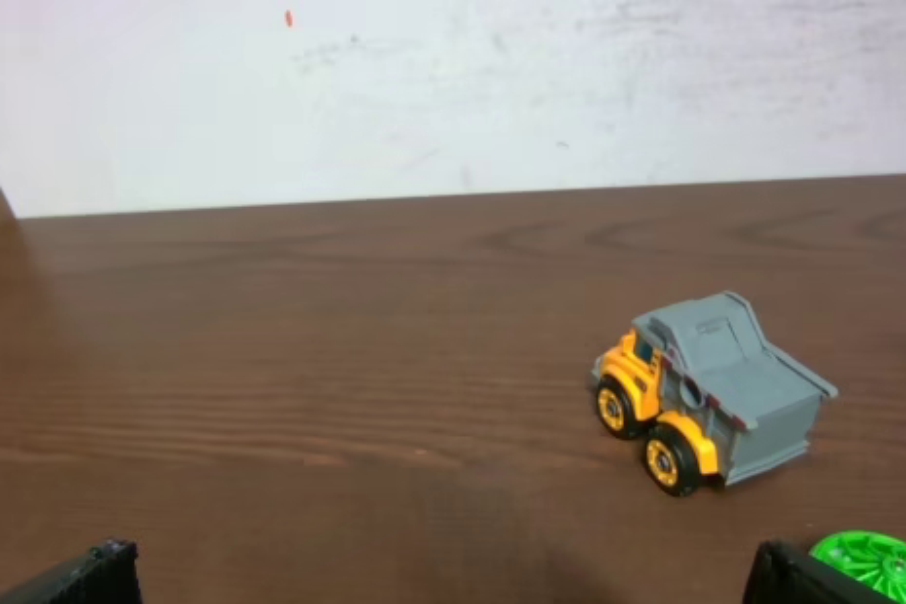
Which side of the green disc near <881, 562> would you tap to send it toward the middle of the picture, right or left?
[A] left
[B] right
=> [B] right
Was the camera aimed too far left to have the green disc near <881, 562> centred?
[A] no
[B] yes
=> [B] yes
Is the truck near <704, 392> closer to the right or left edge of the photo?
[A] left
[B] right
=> [B] right
